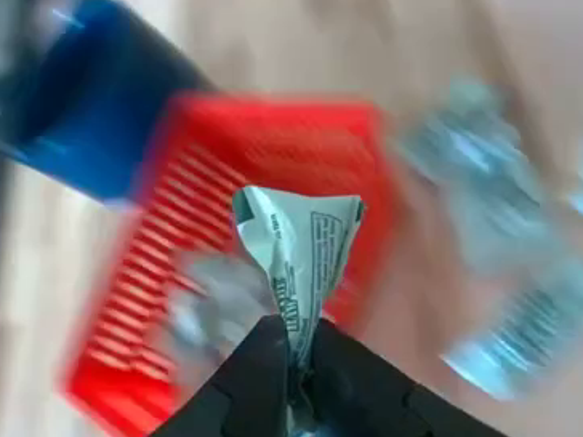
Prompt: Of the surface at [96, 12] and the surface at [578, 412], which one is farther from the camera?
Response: surface at [96, 12]

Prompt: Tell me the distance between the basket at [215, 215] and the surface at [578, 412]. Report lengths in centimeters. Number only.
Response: 17.6

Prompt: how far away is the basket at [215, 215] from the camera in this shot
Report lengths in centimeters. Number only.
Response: 26.8

